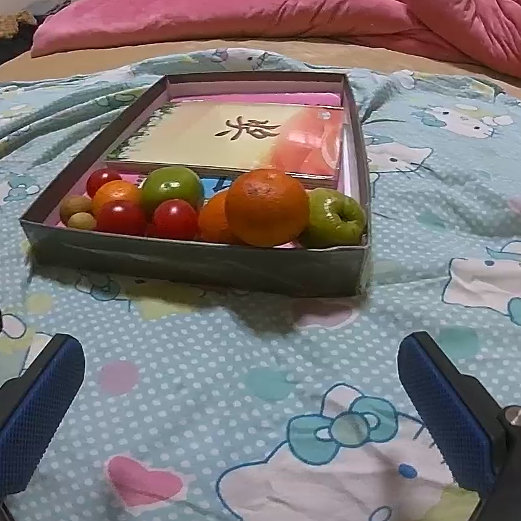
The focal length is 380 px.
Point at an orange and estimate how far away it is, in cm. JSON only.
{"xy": [266, 202], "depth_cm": 17.9}
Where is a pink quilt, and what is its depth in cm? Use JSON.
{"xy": [414, 0], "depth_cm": 60.3}
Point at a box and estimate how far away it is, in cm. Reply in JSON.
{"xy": [297, 272], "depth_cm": 19.9}
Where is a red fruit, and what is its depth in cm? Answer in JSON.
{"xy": [121, 216], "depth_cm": 21.9}
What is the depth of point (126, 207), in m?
0.22
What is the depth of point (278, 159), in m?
0.30
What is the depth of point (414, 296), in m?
0.19
